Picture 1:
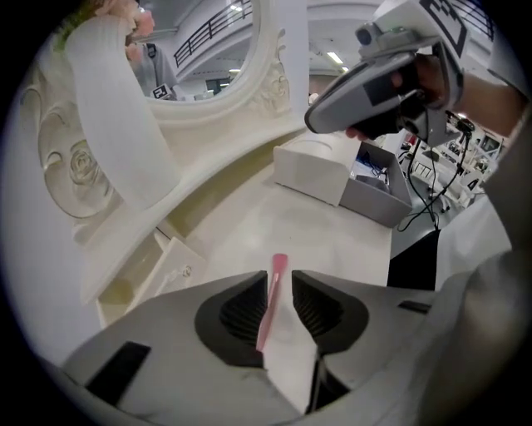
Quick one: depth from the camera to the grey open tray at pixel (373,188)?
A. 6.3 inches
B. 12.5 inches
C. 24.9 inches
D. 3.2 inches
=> A. 6.3 inches
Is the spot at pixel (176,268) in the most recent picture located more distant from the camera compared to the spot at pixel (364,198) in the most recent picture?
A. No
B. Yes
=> A. No
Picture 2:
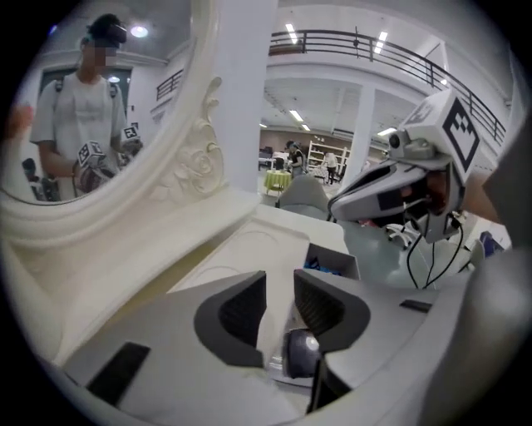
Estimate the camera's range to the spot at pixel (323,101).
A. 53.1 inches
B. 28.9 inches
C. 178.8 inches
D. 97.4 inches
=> D. 97.4 inches
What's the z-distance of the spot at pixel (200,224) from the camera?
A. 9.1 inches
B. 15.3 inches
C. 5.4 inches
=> A. 9.1 inches
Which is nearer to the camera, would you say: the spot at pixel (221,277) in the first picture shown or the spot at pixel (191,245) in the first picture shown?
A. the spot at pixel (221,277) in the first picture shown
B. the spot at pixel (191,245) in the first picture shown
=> A. the spot at pixel (221,277) in the first picture shown
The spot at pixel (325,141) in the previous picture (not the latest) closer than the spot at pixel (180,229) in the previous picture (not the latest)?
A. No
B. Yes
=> A. No
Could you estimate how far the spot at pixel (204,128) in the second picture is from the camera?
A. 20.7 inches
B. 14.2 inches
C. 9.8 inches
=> C. 9.8 inches
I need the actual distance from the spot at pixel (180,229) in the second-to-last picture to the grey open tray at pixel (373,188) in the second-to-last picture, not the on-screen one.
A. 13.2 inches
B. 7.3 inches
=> A. 13.2 inches
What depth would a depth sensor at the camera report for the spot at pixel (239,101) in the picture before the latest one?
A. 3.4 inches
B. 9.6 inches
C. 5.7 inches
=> B. 9.6 inches
